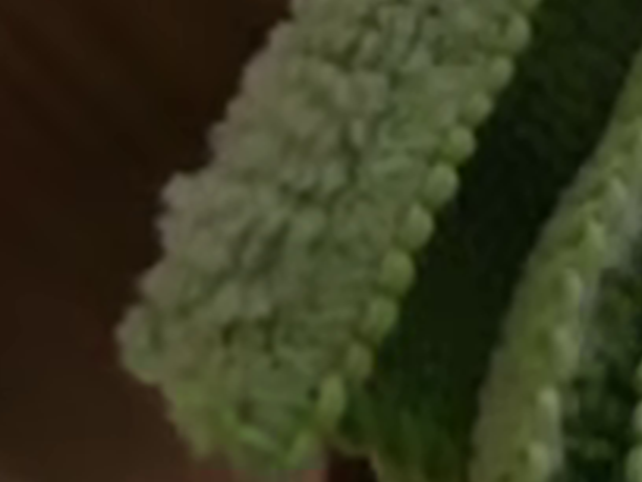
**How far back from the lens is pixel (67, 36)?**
13.0 cm.

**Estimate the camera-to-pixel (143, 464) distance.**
Its depth is about 15.3 cm.

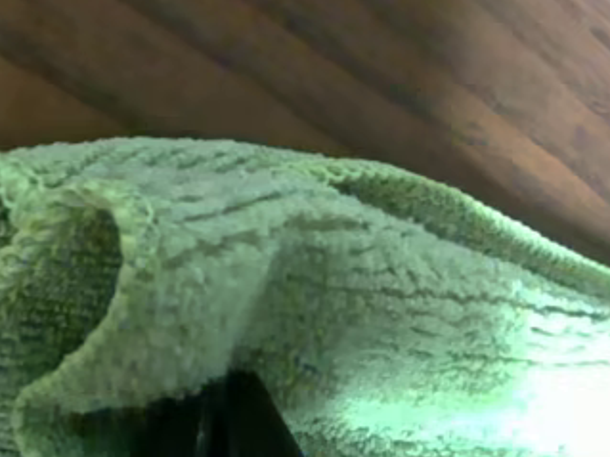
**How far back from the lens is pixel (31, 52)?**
7.1 cm.

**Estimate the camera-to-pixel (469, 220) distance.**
Its depth is about 11.0 cm.

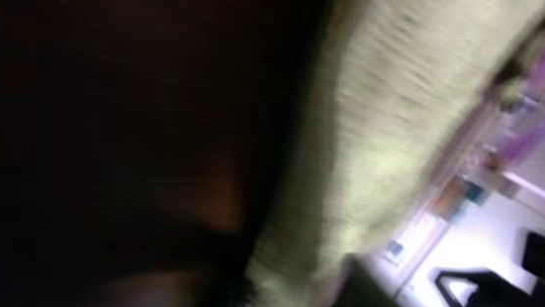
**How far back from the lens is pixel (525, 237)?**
31.0 cm.

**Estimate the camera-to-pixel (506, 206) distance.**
Its depth is about 296.4 cm.

